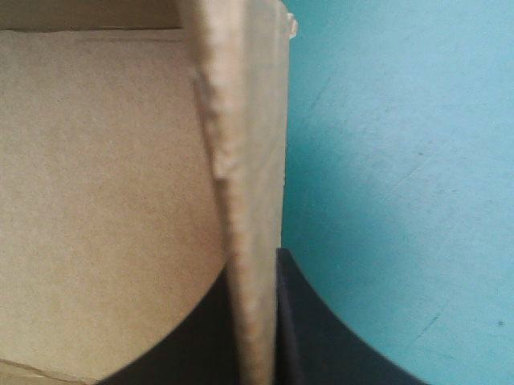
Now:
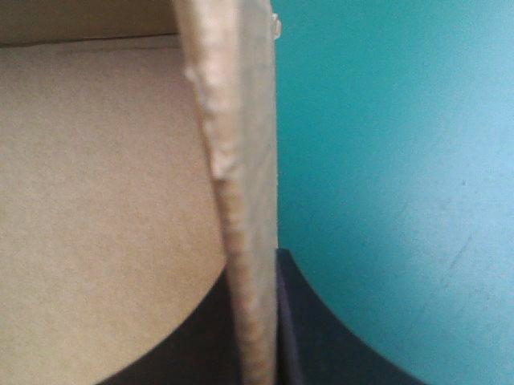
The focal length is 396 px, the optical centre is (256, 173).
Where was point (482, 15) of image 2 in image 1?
out of view
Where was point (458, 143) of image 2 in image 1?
out of view
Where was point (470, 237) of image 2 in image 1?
[331, 74]
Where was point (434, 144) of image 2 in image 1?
out of view
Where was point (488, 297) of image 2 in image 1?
[345, 130]
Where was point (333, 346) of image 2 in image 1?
on the gripper
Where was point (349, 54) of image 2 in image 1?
out of view
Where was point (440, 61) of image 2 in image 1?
out of view
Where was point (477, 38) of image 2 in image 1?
out of view
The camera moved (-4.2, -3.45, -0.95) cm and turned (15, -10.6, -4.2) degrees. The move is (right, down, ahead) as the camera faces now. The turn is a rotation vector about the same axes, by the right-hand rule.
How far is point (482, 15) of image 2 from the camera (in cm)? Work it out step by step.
Match in image 1: out of view, so can't triangulate
Estimated depth ~ 29.8 cm
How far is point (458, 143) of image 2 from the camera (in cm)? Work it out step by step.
Match in image 1: out of view, so can't triangulate
Estimated depth ~ 28.4 cm
